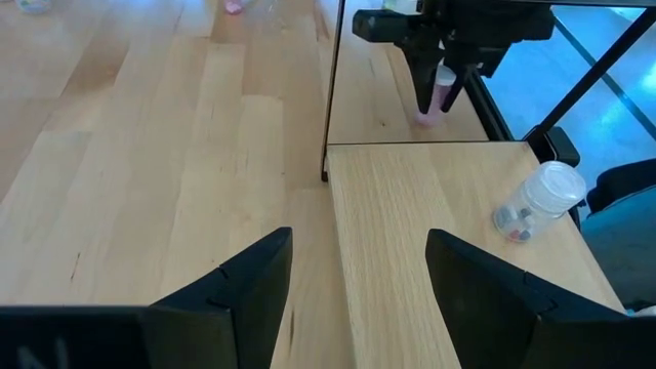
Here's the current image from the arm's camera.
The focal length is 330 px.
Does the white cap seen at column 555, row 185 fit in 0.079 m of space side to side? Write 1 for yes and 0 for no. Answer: 1
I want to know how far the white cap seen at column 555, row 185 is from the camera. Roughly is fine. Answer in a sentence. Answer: I'd estimate 0.21 m.
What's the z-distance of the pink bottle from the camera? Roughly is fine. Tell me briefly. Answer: About 0.39 m from the camera.
